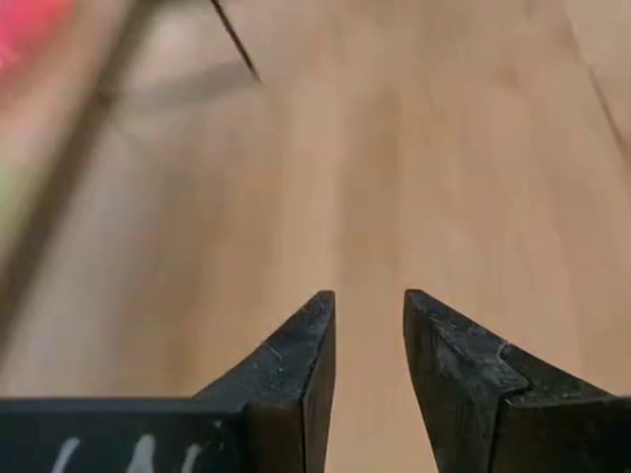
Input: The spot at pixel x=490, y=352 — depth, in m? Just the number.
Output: 0.070
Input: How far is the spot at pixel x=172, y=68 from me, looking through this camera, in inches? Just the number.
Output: 21.4
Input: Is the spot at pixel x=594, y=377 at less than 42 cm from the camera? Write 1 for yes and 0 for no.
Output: 1
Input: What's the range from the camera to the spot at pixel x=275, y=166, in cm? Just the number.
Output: 38.6
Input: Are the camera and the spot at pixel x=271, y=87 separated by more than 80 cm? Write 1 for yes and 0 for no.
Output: 0
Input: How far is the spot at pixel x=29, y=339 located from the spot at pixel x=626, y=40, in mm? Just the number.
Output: 554
